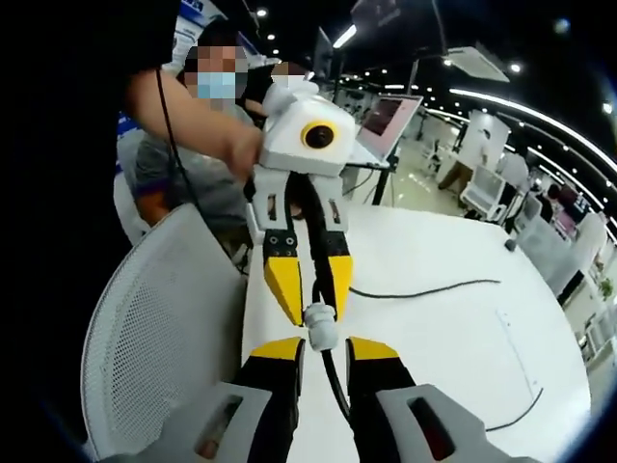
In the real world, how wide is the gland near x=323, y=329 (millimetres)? The breadth of the gland near x=323, y=329 is about 20 mm.
